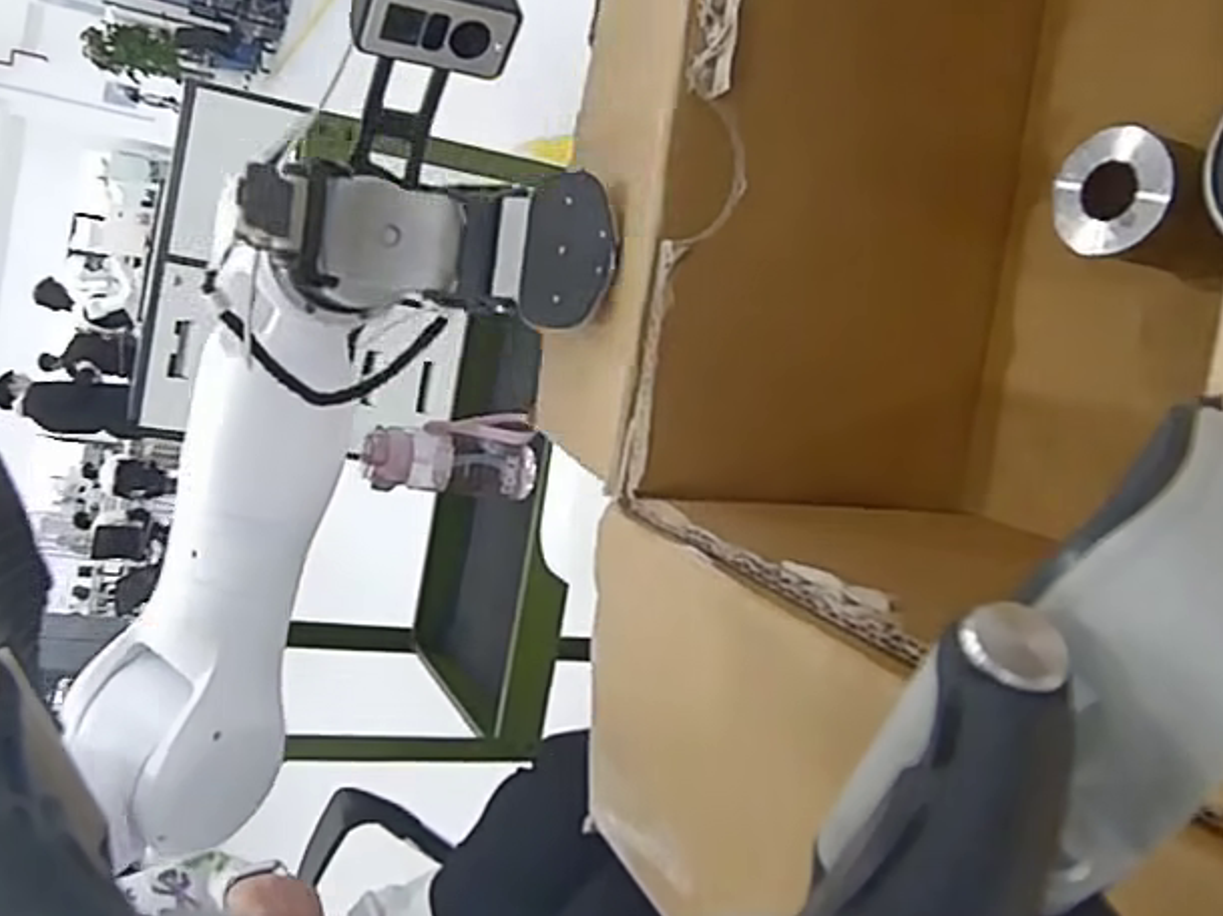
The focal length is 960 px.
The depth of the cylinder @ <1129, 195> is 0.289 m.
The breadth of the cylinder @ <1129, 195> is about 0.041 m.
